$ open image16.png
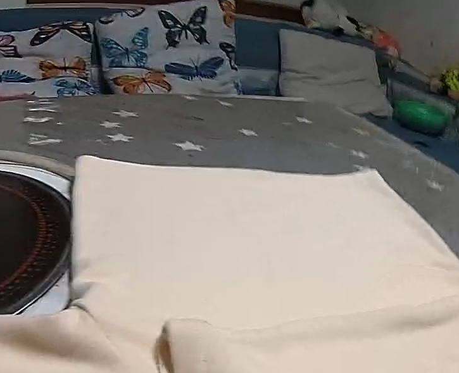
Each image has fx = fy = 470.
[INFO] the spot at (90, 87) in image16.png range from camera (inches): 66.6
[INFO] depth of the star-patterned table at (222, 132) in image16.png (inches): 21.0
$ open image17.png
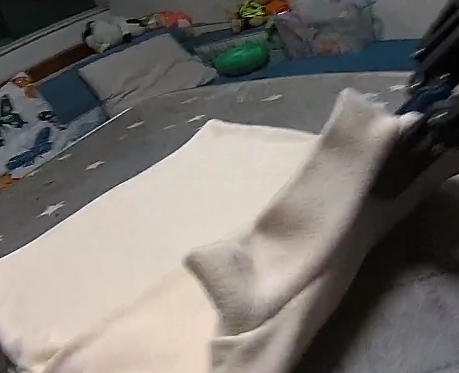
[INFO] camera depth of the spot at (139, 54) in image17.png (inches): 91.6
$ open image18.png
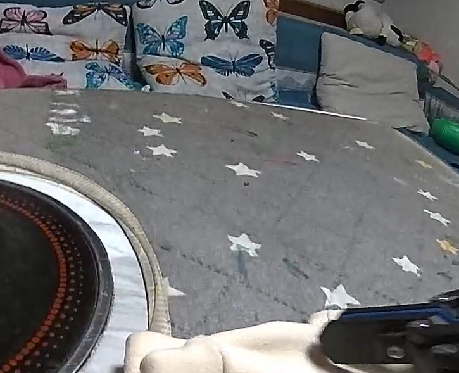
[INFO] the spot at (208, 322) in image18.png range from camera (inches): 8.8
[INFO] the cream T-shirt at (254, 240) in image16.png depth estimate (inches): 12.3
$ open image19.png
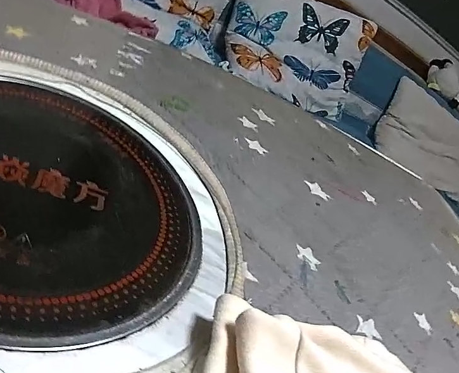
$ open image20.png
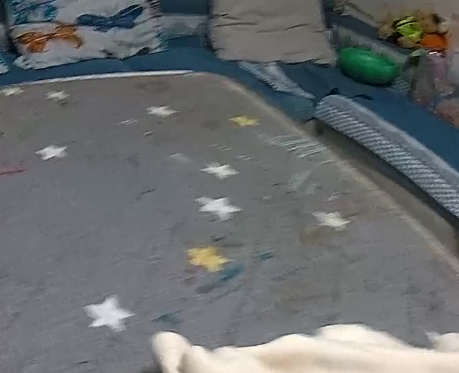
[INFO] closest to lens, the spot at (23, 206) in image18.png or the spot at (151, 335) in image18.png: spot at (151, 335) in image18.png
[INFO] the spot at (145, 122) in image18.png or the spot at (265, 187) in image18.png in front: spot at (265, 187) in image18.png
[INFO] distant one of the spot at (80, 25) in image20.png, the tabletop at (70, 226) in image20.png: spot at (80, 25) in image20.png
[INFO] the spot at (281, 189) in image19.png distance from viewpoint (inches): 15.9
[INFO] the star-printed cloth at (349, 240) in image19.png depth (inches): 15.8
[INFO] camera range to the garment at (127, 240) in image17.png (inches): 12.3
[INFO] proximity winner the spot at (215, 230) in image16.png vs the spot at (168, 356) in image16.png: spot at (168, 356) in image16.png
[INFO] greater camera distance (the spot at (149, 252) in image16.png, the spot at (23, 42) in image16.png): spot at (23, 42) in image16.png
